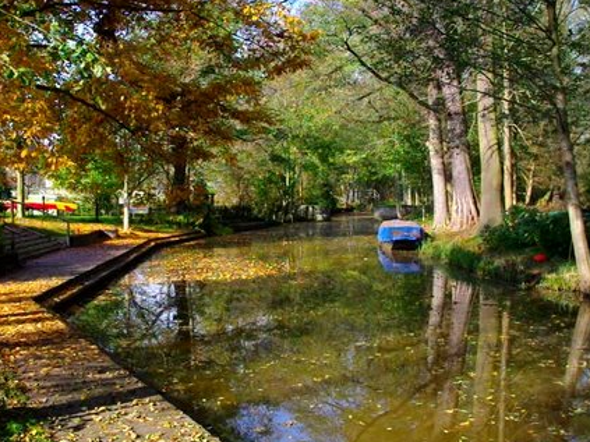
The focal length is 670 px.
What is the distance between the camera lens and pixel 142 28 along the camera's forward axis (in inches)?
431

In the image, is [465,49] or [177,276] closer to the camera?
[465,49]

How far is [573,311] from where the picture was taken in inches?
540

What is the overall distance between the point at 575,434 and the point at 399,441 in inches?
70.1

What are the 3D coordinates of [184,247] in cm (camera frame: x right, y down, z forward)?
(-490, 118, 2947)

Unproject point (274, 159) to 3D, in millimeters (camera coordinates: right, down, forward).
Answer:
(-1477, -4263, 46588)

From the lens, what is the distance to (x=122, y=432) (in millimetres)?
5733

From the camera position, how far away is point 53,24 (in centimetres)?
490

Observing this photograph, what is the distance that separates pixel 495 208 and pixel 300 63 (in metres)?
13.3

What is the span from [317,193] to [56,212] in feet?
77.3

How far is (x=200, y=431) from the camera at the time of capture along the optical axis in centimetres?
593

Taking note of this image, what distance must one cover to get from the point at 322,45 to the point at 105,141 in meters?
14.6

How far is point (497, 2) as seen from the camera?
15.2 meters

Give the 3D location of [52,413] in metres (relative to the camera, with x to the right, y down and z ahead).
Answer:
(-2.27, 1.81, 6.13)

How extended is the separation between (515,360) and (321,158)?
135ft

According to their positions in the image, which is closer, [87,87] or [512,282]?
[87,87]

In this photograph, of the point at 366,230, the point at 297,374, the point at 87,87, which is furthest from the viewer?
the point at 366,230

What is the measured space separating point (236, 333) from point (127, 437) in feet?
19.6

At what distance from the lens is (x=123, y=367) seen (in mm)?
8330

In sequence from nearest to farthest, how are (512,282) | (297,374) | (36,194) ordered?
1. (297,374)
2. (512,282)
3. (36,194)

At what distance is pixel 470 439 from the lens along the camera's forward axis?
680cm

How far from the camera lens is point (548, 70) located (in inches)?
607

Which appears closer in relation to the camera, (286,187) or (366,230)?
(366,230)
